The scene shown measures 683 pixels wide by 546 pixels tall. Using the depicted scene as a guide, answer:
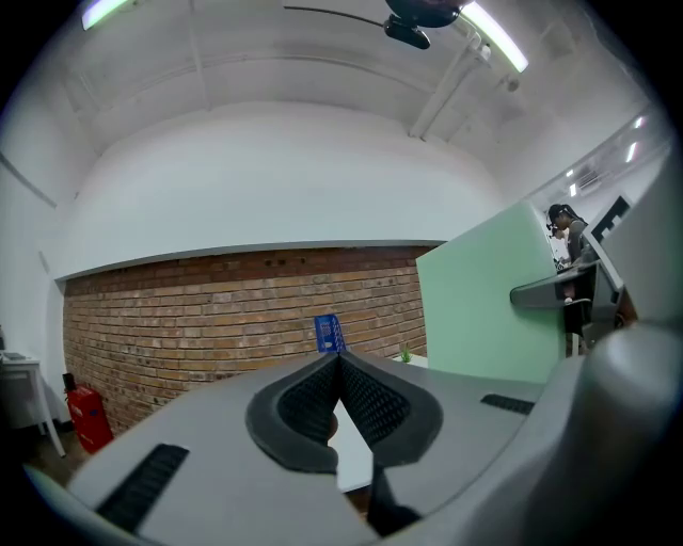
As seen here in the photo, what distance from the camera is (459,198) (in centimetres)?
125.7

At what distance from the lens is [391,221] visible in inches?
36.57

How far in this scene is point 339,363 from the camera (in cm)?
10.1

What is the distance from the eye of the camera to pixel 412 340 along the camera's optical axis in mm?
912

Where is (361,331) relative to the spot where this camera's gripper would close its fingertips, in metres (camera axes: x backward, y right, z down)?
(-0.745, 0.109, 0.260)

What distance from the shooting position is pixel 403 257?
1.05 metres

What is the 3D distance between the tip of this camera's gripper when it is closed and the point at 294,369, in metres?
0.04

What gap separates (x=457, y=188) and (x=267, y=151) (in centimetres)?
172.3

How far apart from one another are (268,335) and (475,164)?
3311mm

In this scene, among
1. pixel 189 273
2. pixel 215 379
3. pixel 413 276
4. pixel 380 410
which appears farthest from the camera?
pixel 413 276

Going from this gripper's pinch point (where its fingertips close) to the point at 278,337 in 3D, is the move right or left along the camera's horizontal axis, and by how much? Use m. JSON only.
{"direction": "left", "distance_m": 0.316}

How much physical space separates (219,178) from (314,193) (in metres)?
0.57

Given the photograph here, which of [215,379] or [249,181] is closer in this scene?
[215,379]

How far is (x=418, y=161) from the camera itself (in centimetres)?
123.7

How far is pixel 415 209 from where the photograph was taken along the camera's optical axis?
3.353 ft

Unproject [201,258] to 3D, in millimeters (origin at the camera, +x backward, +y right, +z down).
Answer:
(-737, -777, -89)

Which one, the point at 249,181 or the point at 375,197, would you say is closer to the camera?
the point at 249,181

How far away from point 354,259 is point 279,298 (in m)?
0.48

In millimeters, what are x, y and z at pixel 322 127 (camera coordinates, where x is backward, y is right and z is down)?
(-1037, -139, -1197)

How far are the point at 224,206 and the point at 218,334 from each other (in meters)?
0.66

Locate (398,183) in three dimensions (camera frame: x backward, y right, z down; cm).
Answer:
(-105.0, 42.8, -66.3)

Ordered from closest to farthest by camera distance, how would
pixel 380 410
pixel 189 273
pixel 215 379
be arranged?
1. pixel 380 410
2. pixel 215 379
3. pixel 189 273

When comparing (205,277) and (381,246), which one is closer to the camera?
(205,277)

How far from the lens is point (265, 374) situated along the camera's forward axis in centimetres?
7.2

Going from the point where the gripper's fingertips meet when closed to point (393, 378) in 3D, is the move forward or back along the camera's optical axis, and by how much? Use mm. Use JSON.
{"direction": "back", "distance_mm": 41}

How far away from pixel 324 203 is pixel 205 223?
63.5 centimetres

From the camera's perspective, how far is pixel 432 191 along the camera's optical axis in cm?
115.0
